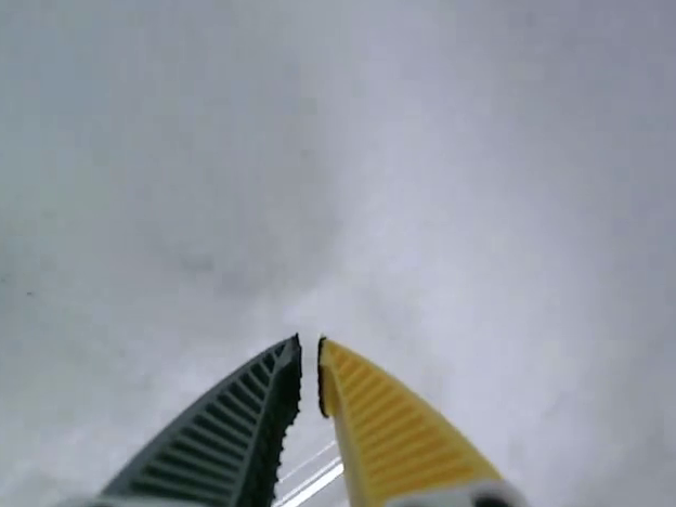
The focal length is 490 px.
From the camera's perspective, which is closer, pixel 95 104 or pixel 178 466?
pixel 178 466

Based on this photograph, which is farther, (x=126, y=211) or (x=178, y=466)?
(x=126, y=211)

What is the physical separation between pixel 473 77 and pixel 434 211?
0.043 meters

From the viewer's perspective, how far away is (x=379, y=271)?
0.154 m

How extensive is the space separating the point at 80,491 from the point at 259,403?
0.276ft

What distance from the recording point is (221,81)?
0.137 m

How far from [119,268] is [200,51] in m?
0.064

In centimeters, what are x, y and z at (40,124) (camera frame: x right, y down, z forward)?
(-7.8, -3.4, 12.9)

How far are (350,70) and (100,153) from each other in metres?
0.074

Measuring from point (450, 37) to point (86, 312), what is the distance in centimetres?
13.4

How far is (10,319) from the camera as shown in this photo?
133 mm

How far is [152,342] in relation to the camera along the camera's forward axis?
0.466 feet

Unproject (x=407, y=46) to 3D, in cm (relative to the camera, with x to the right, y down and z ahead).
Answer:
(2.1, -6.2, 14.7)

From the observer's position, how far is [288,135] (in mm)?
143

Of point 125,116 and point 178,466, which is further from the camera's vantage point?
point 125,116

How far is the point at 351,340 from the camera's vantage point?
155 mm

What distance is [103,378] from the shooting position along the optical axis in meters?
0.141

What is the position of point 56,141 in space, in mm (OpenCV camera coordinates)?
(-75, -30, 130)

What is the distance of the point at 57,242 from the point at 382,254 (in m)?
0.093

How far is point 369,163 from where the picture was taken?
0.489 ft

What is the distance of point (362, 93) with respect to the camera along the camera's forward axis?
146 mm
